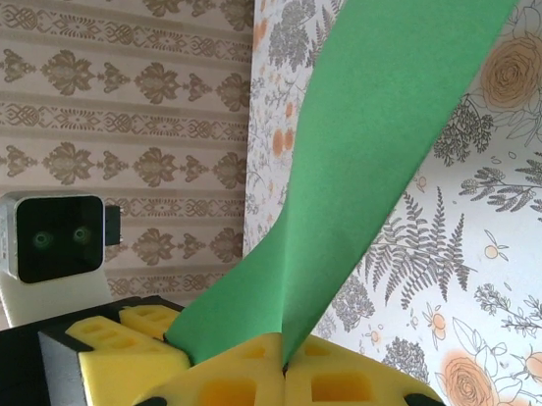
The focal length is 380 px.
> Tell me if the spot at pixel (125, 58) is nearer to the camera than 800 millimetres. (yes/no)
yes
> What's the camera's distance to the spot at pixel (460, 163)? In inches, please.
9.7
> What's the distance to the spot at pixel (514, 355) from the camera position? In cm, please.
21.0
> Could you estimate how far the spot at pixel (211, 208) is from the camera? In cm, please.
71.5
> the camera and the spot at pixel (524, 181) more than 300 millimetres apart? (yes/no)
no
